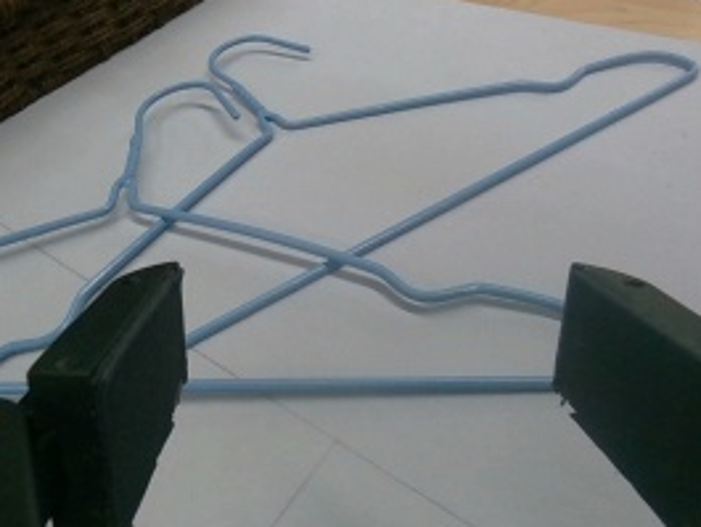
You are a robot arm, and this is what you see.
**Question:** Find the distance between the surface at (667, 470) and the camera.
Options: 149 mm | 285 mm | 77 mm | 546 mm
**Answer:** 77 mm

**Question:** Find the distance between the surface at (511, 117) and the camera.
Options: 297 mm | 499 mm | 839 mm
**Answer:** 297 mm

**Question:** Find the distance between the surface at (540, 96) and the camera.
Options: 920 mm | 307 mm | 443 mm | 638 mm
**Answer:** 307 mm

**Question:** Find the distance between the surface at (210, 374) and the camera.
Options: 457 mm | 208 mm | 1004 mm
**Answer:** 208 mm

**Question:** Find the distance between the surface at (517, 229) and the camera.
Options: 117 mm | 244 mm | 56 mm
**Answer:** 244 mm

**Question:** Find the distance between the surface at (85, 356) and the camera.
Options: 69 mm | 32 mm
**Answer:** 69 mm

**Question:** Estimate how far the surface at (540, 96) lies from the surface at (517, 229) in the physical scene.
Options: 193 mm | 101 mm
**Answer:** 101 mm

**Question:** Give me the range from the camera to the surface at (559, 213).
Options: 248 mm | 456 mm | 135 mm | 73 mm
**Answer:** 248 mm

